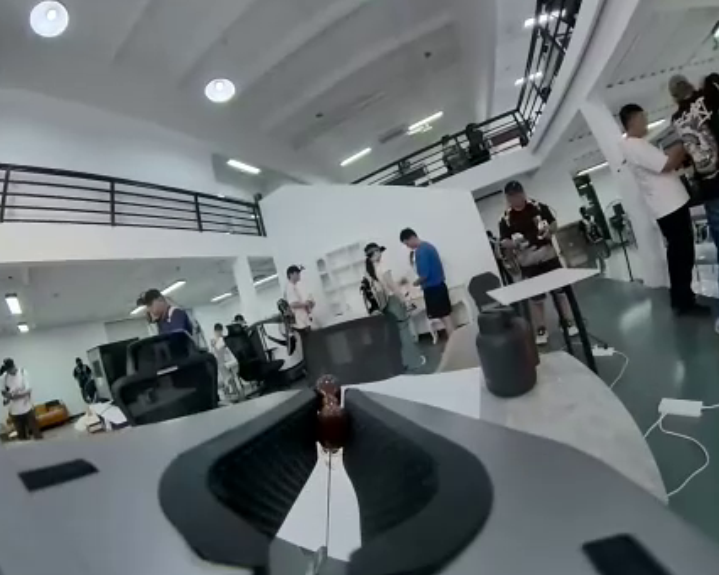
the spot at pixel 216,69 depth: 3.27 meters
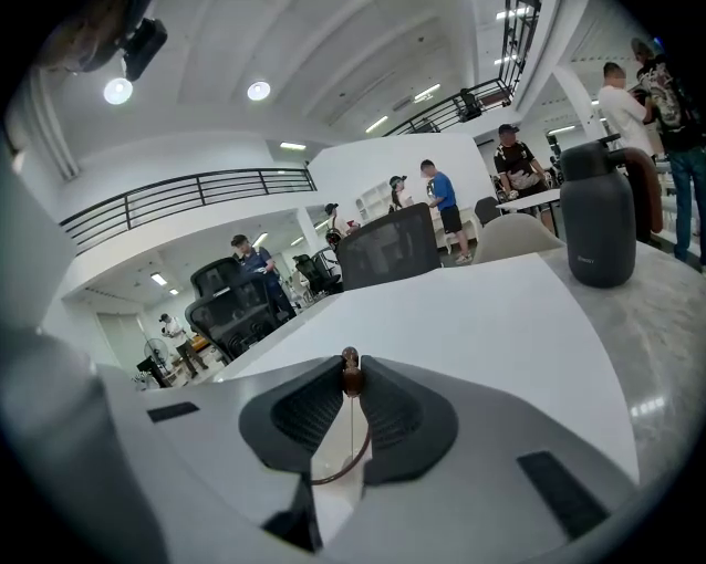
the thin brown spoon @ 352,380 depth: 0.09 meters
